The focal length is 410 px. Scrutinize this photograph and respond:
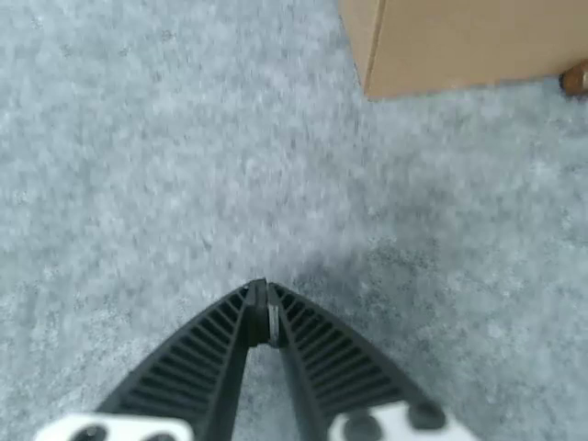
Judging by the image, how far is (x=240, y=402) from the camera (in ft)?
0.51

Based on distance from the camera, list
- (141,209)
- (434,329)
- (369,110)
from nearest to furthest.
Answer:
1. (434,329)
2. (141,209)
3. (369,110)

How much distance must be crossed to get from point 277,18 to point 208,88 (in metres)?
0.06

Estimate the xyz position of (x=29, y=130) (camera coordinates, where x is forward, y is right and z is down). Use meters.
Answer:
(0.209, -0.132, -0.045)

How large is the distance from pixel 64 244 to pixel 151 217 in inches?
1.52

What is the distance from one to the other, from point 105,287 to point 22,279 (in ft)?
0.12

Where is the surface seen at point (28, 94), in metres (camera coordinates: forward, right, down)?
(0.219, -0.140, -0.067)

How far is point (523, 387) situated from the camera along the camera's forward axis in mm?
159

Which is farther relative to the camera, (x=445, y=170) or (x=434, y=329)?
(x=445, y=170)

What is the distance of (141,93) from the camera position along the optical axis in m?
0.22

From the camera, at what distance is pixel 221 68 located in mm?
226

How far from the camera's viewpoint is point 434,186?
19.4cm

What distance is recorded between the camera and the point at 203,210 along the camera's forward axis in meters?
0.19

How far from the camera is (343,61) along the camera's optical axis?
0.746 feet

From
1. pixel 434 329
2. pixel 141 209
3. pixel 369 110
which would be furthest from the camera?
pixel 369 110

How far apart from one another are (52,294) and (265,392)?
99mm

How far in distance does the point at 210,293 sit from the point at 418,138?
12.4cm

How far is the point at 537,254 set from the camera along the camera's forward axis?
0.593 ft

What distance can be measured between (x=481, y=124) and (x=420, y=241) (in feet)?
0.24

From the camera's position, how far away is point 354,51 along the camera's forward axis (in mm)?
227

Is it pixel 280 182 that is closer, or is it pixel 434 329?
pixel 434 329

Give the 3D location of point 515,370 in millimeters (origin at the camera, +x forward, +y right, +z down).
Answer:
(162, 87, 58)
